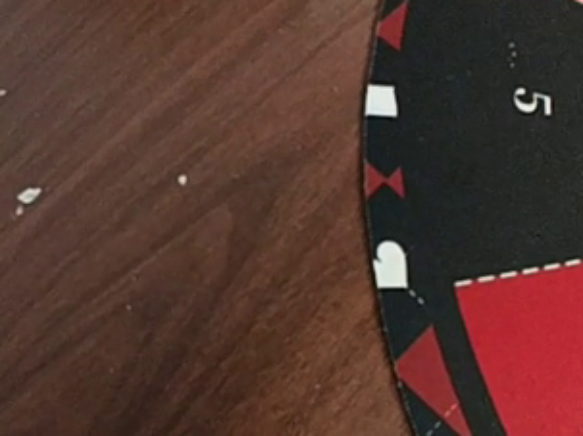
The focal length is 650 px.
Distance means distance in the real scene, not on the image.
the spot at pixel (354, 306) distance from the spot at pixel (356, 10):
112 mm
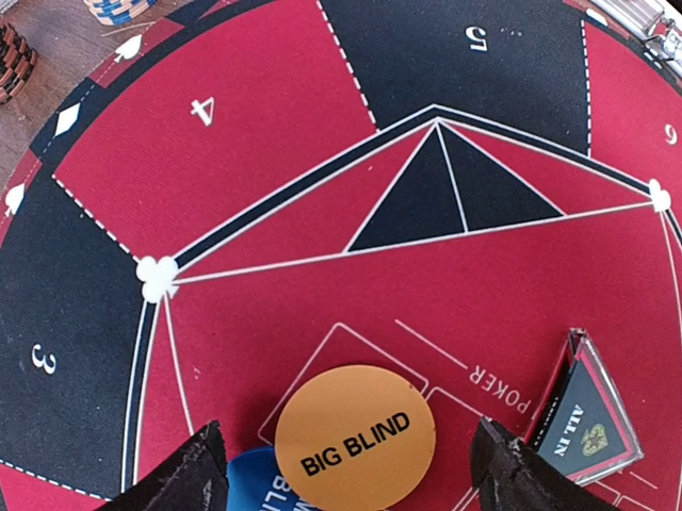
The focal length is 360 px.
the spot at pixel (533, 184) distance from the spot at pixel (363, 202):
63 mm
